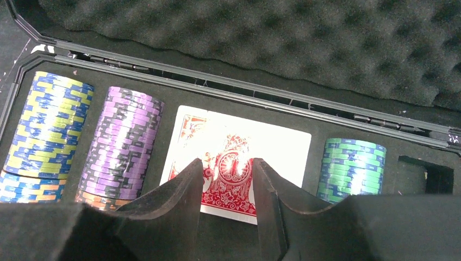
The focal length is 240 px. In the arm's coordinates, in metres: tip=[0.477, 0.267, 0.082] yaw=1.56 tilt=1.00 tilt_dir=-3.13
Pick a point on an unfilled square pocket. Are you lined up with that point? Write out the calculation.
Unfilled square pocket: at (427, 174)
Where the gripper would land if lowered straight down: (218, 160)
Error right in the image ≈ 0.159 m
Error up in the image ≈ -0.011 m
Image right, in the arm's axes = (cos(yaw), sin(yaw)) = (cos(1.56), sin(1.56)) = (0.011, 1.000)
Image up, in the arm's axes = (-sin(yaw), cos(yaw)) = (-1.000, 0.011)
Move = error right × image right + error up × image up = 0.159 × (0.011, 1.000) + (-0.011) × (-1.000, 0.011) = (0.013, 0.159) m
New position = tip + move = (0.477, 0.267) + (0.013, 0.159) = (0.490, 0.426) m
Distance to move = √(0.013² + 0.159²) = 0.160 m
Lined up (within 0.02 m)? 0.160 ≥ 0.02, so no
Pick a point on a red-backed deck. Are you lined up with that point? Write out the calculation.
Red-backed deck: at (272, 147)
Where the gripper would land if lowered straight down: (218, 160)
Error right in the image ≈ 0.035 m
Error up in the image ≈ 0.008 m
Image right, in the arm's axes = (cos(yaw), sin(yaw)) = (cos(1.56), sin(1.56)) = (0.011, 1.000)
Image up, in the arm's axes = (-sin(yaw), cos(yaw)) = (-1.000, 0.011)
Move = error right × image right + error up × image up = 0.035 × (0.011, 1.000) + 0.008 × (-1.000, 0.011) = (-0.008, 0.035) m
New position = tip + move = (0.477, 0.267) + (-0.008, 0.035) = (0.469, 0.302) m
Distance to move = √((-0.008)² + 0.035²) = 0.036 m
Lined up (within 0.02 m)? 0.036 ≥ 0.02, so no
